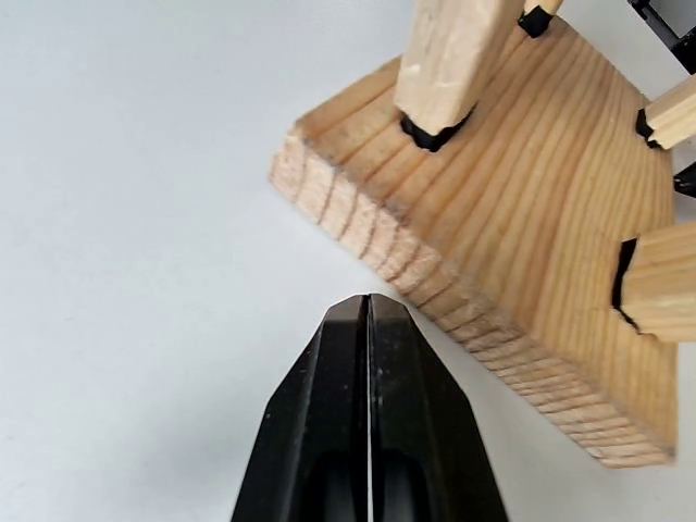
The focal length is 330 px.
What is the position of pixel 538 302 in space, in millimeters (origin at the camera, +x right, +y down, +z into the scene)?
(57, 6, 105)

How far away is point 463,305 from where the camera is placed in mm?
102

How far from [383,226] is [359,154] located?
2.2cm

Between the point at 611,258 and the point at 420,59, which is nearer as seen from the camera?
the point at 420,59

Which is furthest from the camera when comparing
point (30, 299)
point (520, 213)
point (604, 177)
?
point (604, 177)

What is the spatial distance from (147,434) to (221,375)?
21 mm

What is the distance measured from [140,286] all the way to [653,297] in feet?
0.53

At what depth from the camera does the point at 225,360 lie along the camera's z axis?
0.303ft

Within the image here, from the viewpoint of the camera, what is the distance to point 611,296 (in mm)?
122

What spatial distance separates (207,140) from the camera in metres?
0.11

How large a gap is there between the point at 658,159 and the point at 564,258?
13.1 centimetres

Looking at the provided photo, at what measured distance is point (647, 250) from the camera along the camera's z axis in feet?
0.40

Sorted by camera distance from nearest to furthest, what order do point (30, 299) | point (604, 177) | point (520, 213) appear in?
1. point (30, 299)
2. point (520, 213)
3. point (604, 177)

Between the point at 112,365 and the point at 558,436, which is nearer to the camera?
the point at 112,365

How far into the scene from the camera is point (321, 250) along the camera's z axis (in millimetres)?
111

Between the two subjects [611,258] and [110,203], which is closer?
[110,203]

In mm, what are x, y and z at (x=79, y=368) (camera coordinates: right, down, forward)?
(-69, 21, 82)

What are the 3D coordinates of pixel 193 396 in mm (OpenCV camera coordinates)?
(-44, 30, 87)

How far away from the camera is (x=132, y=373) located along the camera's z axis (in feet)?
0.28

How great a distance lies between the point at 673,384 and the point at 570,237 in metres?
0.07

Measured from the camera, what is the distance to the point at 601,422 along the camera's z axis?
0.365 ft

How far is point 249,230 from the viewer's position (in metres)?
0.11
